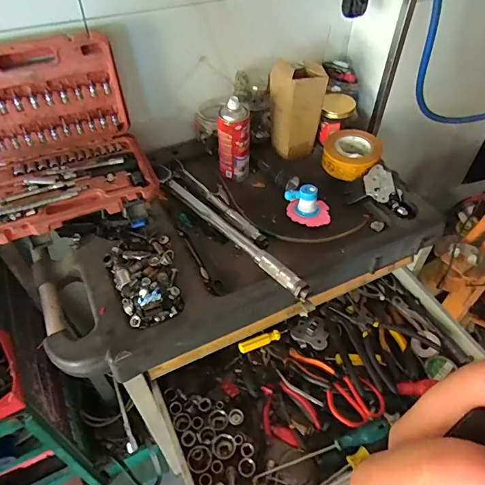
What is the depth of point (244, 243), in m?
0.734
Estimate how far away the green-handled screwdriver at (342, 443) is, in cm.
67.4
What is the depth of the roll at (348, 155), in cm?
87.2
